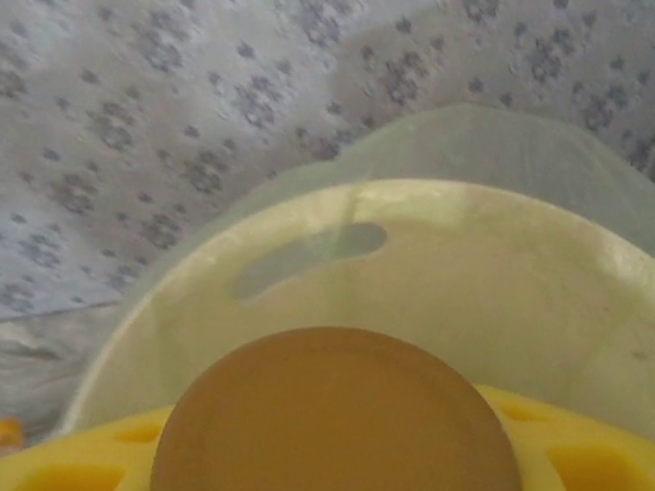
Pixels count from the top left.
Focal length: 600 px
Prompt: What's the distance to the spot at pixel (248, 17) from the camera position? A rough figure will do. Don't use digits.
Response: Sixteen inches

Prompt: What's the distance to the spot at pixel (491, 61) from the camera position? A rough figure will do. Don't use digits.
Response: Eighteen inches

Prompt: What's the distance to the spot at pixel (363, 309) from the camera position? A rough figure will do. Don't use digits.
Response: Fourteen inches

